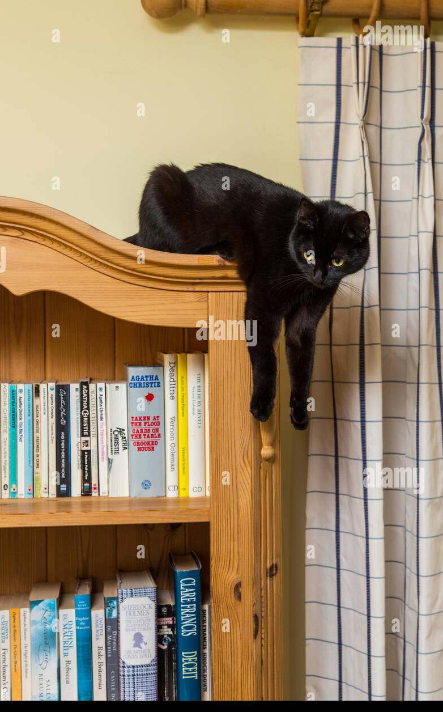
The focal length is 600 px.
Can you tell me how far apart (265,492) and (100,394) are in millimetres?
341

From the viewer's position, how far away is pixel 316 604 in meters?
1.26

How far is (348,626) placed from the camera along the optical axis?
124 cm

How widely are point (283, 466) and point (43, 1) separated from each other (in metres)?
1.10

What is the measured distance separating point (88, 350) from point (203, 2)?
0.74 meters

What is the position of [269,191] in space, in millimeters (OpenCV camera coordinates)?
(78, -265, 968)

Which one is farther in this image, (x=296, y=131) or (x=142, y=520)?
(x=296, y=131)

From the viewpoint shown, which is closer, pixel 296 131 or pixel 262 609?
pixel 262 609

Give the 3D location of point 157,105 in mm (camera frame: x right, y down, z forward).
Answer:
(-135, -527, 1263)

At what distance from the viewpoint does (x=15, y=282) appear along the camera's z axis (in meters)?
0.88

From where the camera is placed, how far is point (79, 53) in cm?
125

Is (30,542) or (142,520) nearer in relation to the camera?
(142,520)

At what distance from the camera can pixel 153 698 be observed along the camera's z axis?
3.35 ft

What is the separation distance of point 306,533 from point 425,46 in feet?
3.41

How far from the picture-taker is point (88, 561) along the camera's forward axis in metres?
1.20

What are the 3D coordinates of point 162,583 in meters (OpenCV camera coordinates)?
(-0.12, 0.45, 1.19)

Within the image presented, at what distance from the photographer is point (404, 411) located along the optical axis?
4.26 feet

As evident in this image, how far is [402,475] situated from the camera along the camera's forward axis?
127cm

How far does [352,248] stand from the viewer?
884 mm

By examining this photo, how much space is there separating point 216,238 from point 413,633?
3.01 ft

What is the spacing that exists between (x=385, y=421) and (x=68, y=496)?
0.68 m
